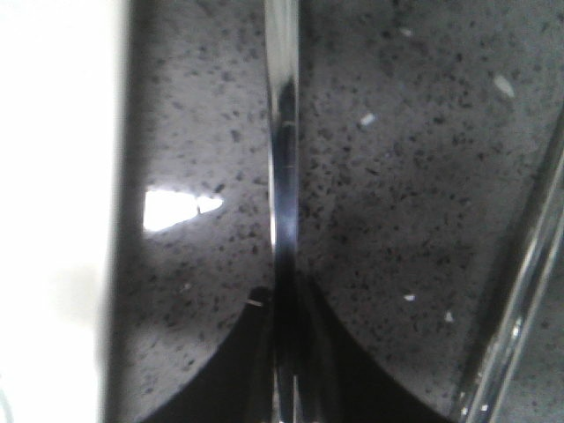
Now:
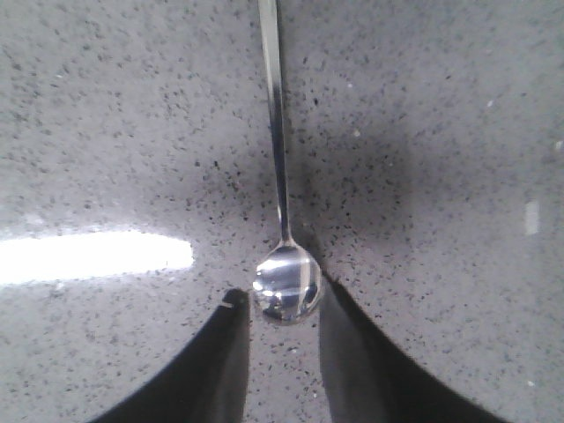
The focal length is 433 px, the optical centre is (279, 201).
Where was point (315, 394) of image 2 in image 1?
out of view
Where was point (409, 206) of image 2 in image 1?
out of view
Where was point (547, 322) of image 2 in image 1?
out of view
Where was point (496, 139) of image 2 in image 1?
out of view
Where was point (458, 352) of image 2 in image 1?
out of view
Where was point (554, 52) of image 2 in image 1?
out of view
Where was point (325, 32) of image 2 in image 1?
out of view
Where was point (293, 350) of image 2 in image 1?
out of view
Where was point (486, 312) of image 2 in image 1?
out of view
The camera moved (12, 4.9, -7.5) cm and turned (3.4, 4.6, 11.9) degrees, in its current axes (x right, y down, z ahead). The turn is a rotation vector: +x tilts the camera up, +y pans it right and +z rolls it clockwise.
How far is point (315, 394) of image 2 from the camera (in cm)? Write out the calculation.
In image 1: out of view, so can't triangulate
Depth by eye ≈ 23.7 cm
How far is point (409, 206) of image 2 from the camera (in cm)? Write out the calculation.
In image 1: out of view, so can't triangulate
Depth by eye ≈ 23.2 cm
